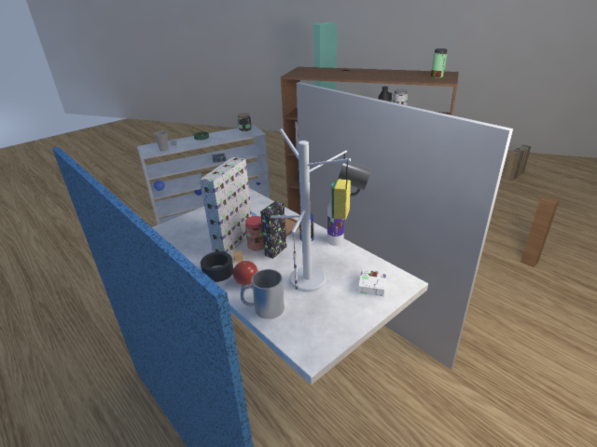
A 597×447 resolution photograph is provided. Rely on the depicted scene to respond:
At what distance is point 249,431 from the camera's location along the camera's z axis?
0.879 m

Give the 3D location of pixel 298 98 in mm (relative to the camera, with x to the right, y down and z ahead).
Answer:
(2, -581, 1882)

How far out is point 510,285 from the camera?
7.432 ft

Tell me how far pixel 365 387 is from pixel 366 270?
0.721 metres

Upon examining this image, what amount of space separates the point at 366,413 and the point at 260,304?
0.833 metres

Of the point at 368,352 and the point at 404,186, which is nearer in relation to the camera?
the point at 404,186

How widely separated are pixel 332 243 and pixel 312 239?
0.261 feet

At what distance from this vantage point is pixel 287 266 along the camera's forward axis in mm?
1372

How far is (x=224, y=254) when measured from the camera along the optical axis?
4.470 feet

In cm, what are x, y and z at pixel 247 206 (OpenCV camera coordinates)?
(-18.7, -6.3, 149.0)

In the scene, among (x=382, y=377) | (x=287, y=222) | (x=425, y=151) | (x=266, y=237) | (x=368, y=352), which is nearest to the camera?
(x=266, y=237)

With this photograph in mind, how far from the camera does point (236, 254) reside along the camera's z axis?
139.5 centimetres

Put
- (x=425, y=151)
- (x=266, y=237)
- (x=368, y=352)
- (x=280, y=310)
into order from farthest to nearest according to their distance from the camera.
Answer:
1. (x=368, y=352)
2. (x=425, y=151)
3. (x=266, y=237)
4. (x=280, y=310)

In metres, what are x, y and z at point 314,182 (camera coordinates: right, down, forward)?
(0.082, -0.203, 2.032)

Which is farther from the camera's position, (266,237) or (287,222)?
(287,222)

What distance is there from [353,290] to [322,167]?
2.740 feet

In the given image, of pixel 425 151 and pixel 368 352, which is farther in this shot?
pixel 368 352

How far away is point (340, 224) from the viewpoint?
1424 mm

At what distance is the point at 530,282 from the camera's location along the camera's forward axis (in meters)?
2.279

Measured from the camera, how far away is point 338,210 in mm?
1094

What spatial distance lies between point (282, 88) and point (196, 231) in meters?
0.990

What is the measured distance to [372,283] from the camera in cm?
123.9

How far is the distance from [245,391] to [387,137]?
1.220 m
